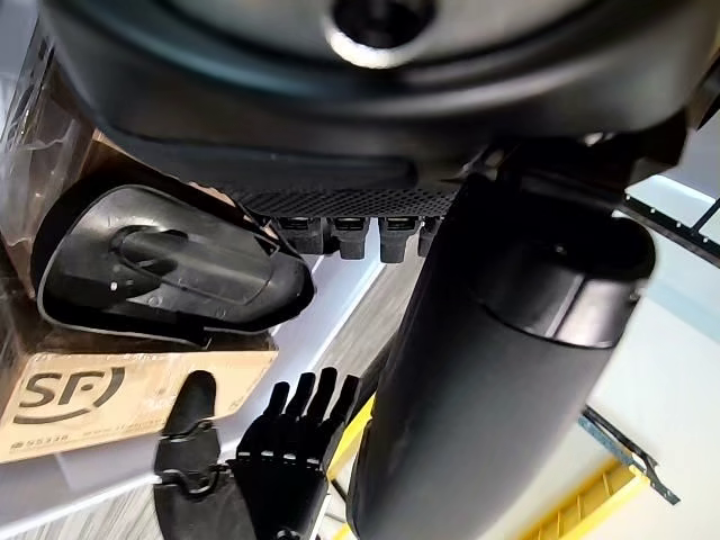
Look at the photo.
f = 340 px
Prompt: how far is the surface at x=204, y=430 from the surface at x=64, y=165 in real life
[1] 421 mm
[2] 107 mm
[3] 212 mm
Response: [3] 212 mm

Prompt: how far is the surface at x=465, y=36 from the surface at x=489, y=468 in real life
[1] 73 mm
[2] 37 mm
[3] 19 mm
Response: [1] 73 mm

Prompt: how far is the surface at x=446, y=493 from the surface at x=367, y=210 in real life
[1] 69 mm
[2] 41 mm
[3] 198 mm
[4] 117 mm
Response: [1] 69 mm

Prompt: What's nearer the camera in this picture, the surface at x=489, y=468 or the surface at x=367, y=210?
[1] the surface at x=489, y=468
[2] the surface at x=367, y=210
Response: [1] the surface at x=489, y=468

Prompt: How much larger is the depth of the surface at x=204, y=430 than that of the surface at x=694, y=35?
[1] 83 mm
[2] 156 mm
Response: [2] 156 mm

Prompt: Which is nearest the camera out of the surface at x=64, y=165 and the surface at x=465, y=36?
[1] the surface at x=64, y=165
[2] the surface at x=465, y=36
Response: [2] the surface at x=465, y=36

